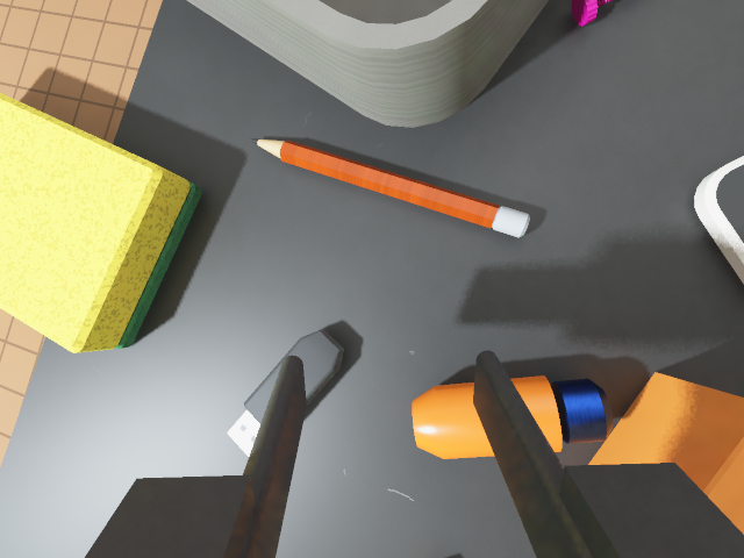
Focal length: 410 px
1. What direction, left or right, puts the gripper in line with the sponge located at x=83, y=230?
left
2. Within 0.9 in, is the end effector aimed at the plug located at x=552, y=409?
no
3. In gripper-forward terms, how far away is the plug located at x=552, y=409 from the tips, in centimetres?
around 0.6 cm
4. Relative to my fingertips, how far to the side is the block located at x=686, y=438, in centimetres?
6.6 cm right
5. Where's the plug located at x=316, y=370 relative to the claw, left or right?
left
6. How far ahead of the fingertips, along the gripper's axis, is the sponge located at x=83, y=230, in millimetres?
around 52 mm
